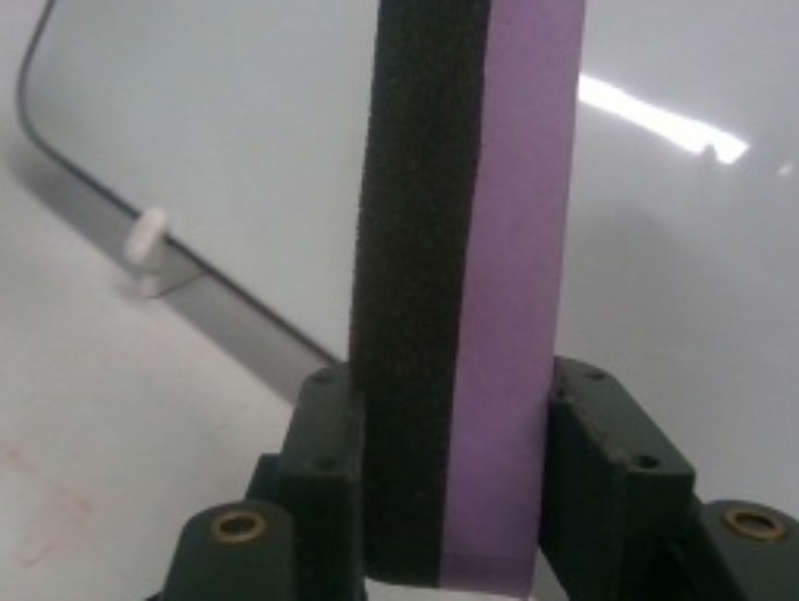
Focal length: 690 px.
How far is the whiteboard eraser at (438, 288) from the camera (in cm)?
9.6
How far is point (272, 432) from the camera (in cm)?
23.7
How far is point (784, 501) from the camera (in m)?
0.166
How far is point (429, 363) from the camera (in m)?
0.096
